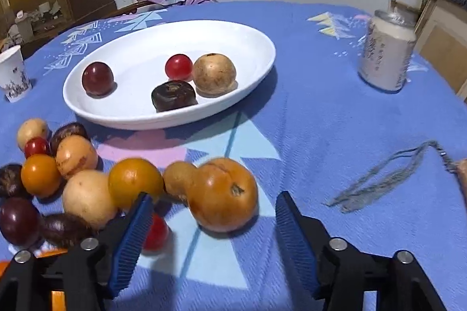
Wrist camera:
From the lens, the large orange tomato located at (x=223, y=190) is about 132 mm away.
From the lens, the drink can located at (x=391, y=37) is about 201 mm away.
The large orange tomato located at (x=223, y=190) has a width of 41 mm.
